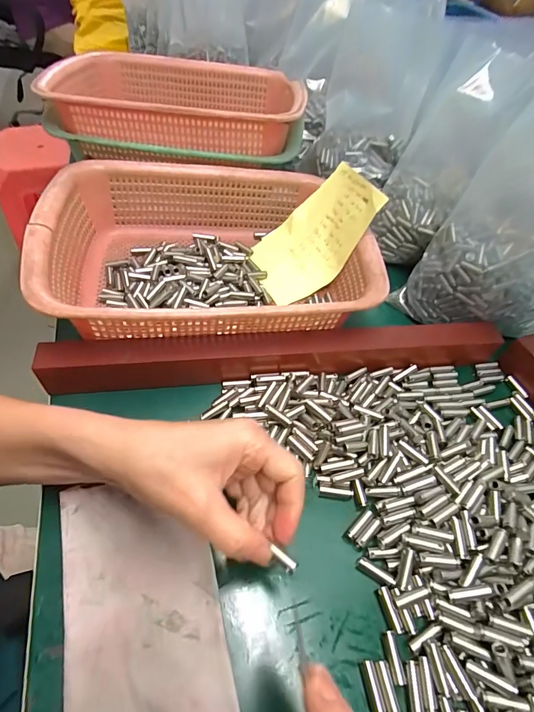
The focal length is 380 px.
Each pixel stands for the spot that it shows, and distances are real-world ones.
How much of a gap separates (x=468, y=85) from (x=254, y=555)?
0.436 m

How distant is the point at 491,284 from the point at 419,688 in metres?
0.298

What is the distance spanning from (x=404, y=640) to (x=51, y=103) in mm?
551

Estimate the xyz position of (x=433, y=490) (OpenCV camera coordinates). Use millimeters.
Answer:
(119, 97, 270)

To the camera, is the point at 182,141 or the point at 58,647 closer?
the point at 58,647

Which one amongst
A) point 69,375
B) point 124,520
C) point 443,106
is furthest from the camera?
point 443,106

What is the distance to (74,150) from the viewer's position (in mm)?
432

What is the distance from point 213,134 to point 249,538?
403 mm

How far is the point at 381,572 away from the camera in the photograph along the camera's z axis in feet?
0.803

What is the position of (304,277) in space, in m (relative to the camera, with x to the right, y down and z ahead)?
(0.040, -0.084, 0.403)

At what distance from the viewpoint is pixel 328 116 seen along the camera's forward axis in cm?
45.8

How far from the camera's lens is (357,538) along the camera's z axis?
10.14 inches

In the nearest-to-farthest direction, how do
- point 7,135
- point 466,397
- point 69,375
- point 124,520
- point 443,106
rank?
point 124,520 → point 69,375 → point 466,397 → point 443,106 → point 7,135

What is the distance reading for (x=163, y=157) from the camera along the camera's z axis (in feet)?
1.382

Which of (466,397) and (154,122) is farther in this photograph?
(154,122)

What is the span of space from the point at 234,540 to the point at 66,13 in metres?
2.062

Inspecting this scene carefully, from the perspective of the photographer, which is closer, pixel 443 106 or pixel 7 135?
pixel 443 106

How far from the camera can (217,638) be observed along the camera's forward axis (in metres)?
0.219

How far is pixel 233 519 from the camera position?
19.4 centimetres

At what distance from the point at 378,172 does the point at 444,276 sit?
7.25 inches

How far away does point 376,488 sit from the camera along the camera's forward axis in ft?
0.912

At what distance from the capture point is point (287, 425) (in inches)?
11.46

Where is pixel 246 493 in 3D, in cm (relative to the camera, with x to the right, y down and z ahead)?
(-1.3, 8.6, 23.5)
